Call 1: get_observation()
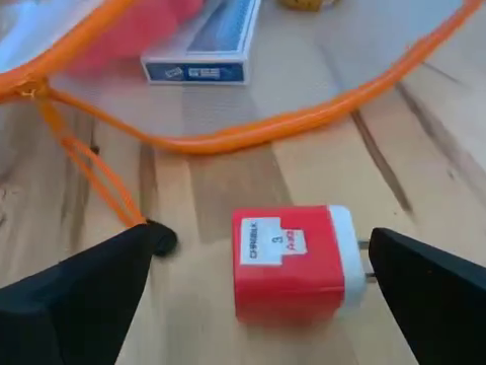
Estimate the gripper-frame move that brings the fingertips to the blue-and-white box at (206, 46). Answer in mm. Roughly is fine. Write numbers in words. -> left: twenty-eight millimetres, up: sixty-seven millimetres and forward: one hundred twenty-nine millimetres
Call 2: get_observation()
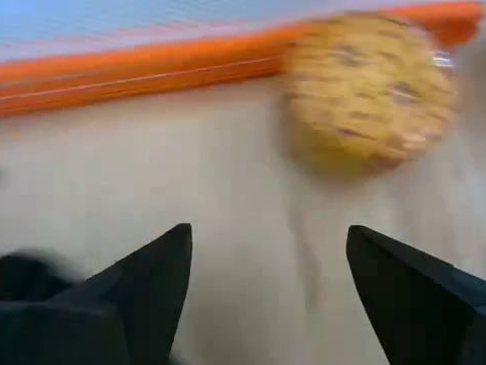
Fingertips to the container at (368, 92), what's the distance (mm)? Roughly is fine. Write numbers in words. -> seventy-three millimetres
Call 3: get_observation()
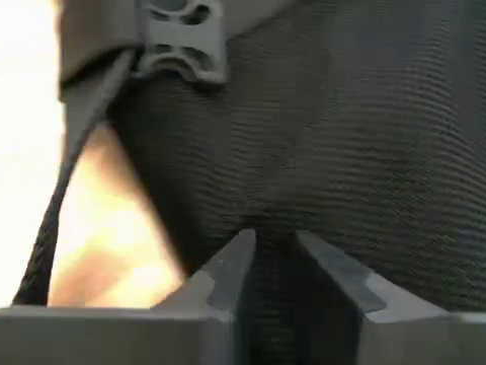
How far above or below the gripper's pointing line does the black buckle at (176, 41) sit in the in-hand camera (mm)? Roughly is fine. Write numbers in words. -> up: sixty-four millimetres
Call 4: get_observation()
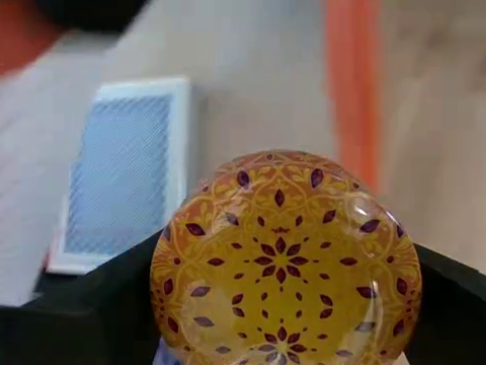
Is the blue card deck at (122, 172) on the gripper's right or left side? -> left
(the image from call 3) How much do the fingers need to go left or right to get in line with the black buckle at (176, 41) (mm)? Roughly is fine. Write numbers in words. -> left: thirty-one millimetres
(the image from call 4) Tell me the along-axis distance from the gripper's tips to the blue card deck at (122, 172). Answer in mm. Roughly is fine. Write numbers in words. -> sixty-three millimetres
